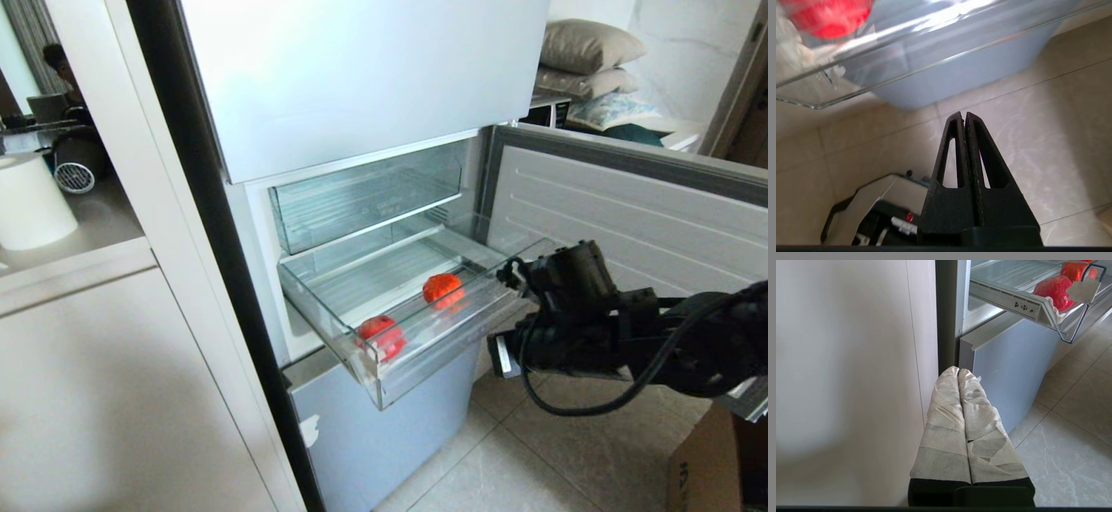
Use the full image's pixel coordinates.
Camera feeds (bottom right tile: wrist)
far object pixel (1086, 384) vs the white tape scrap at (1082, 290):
Pixel (1086, 384).
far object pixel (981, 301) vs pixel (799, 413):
Pixel (981, 301).
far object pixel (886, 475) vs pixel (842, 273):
Pixel (886, 475).
